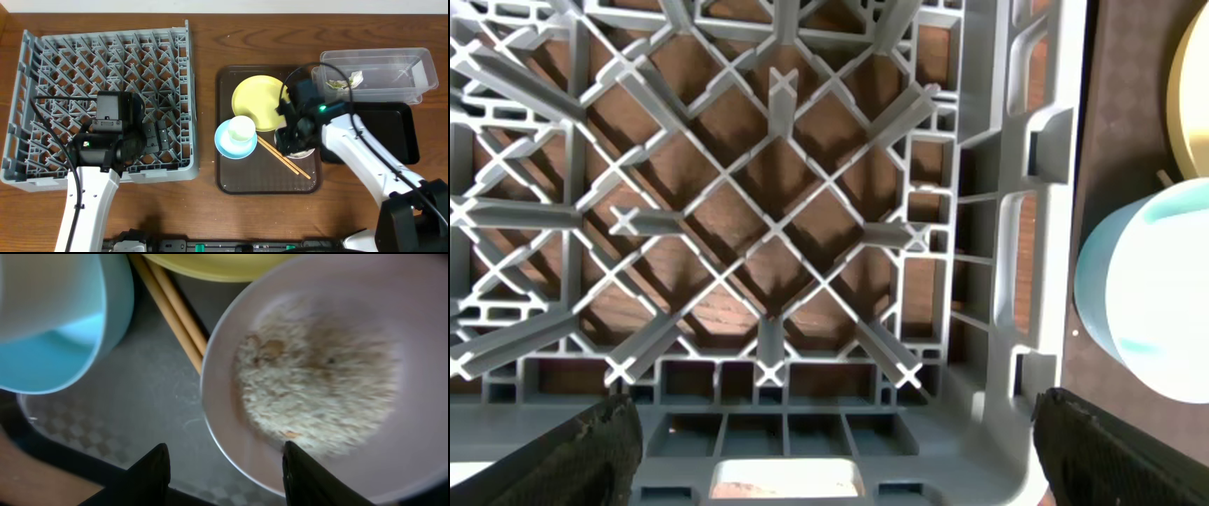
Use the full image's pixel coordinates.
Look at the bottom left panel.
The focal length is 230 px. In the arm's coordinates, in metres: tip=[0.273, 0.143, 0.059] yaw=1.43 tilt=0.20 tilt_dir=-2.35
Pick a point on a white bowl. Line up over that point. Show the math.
White bowl: at (223, 422)
Spot straight below the gripper: (237, 401)
Error right in the picture ≈ -0.008 m
Error up in the picture ≈ -0.011 m
Picture right, in the arm's axes = (cos(yaw), sin(yaw)) = (cos(1.43), sin(1.43)) = (0.140, 0.990)
Picture up, in the arm's axes = (-sin(yaw), cos(yaw)) = (-0.990, 0.140)
Move = error right × picture right + error up × picture up = -0.008 × (0.140, 0.990) + (-0.011) × (-0.990, 0.140) = (0.010, -0.009) m
Goal = tip + move = (0.273, 0.143) + (0.010, -0.009) = (0.283, 0.134) m
Length of the move = √(0.010² + (-0.009)²) = 0.013 m
Already lined up (within 0.02 m)? 0.013 < 0.02, so yes
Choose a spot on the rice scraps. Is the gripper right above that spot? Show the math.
Rice scraps: at (318, 383)
Spot straight below the gripper: (237, 401)
Error right in the picture ≈ 0.051 m
Error up in the picture ≈ 0.014 m
Picture right, in the arm's axes = (cos(yaw), sin(yaw)) = (cos(1.43), sin(1.43)) = (0.140, 0.990)
Picture up, in the arm's axes = (-sin(yaw), cos(yaw)) = (-0.990, 0.140)
Move = error right × picture right + error up × picture up = 0.051 × (0.140, 0.990) + 0.014 × (-0.990, 0.140) = (-0.007, 0.052) m
Goal = tip + move = (0.273, 0.143) + (-0.007, 0.052) = (0.266, 0.195) m
Length of the move = √((-0.007)² + 0.052²) = 0.052 m
Lined up (within 0.02 m)? 0.052 ≥ 0.02, so no
